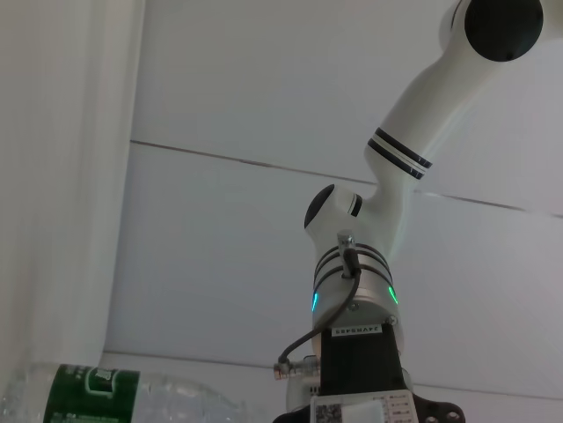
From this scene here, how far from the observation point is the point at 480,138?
32.61 inches

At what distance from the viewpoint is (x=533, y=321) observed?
3.132 feet

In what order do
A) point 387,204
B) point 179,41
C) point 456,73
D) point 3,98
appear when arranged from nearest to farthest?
1. point 3,98
2. point 456,73
3. point 387,204
4. point 179,41

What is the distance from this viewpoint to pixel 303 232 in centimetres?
85.8

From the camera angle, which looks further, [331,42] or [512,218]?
[512,218]

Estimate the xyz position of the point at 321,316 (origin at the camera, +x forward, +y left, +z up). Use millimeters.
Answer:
(383, -24, -75)

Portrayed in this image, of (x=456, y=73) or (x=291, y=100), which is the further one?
(x=291, y=100)

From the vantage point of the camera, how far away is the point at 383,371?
1.093 feet

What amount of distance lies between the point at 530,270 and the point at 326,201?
564 millimetres

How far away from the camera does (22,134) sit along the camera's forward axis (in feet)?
0.98

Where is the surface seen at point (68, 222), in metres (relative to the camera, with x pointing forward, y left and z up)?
(0.454, 0.185, -0.008)

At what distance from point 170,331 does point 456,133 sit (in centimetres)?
56.3

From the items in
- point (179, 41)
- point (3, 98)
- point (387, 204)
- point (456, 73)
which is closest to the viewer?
point (3, 98)

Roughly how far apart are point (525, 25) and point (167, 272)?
63.5cm

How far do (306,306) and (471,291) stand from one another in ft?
0.94

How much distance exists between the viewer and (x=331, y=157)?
81.9 centimetres

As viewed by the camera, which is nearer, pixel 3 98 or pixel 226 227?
pixel 3 98

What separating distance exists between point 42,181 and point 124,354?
61.2cm

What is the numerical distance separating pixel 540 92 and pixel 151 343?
73.7cm

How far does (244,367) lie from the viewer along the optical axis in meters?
0.93

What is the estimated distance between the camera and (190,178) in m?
0.81

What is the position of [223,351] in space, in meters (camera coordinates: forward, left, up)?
(0.922, 0.111, -0.239)

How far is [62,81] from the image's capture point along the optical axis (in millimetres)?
363
